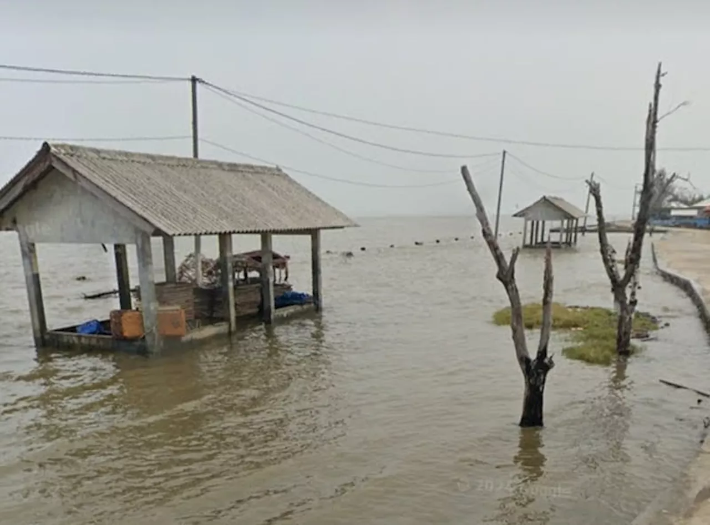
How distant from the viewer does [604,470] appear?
7922 millimetres

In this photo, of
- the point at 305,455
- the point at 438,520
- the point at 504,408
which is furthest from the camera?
the point at 504,408

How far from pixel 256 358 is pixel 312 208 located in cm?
680

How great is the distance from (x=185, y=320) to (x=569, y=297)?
15946 millimetres

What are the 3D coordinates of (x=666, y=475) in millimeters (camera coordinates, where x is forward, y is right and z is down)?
(7746, 4077, 2788)

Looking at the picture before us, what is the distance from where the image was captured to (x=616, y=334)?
50.2ft

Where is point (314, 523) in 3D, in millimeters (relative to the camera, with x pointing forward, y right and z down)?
(6699, -461, 2951)

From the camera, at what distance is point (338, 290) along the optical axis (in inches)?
1107

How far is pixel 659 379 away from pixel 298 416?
734 cm

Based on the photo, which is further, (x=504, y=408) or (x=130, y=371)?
(x=130, y=371)

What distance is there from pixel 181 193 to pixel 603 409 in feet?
34.9

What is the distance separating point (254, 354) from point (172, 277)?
12.8 feet

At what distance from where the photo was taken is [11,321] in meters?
20.8

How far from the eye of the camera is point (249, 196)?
679 inches

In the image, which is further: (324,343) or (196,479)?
(324,343)

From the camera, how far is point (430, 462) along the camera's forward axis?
8.28 m

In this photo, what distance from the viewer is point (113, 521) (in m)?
6.74

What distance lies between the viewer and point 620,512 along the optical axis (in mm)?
6848

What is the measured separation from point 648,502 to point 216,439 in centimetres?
598

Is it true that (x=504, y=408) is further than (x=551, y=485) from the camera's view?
Yes

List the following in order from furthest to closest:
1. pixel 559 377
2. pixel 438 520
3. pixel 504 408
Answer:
pixel 559 377 → pixel 504 408 → pixel 438 520

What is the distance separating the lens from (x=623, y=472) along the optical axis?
25.8 feet

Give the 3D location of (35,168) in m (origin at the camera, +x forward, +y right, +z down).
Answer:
(13.03, -7.04, -2.08)
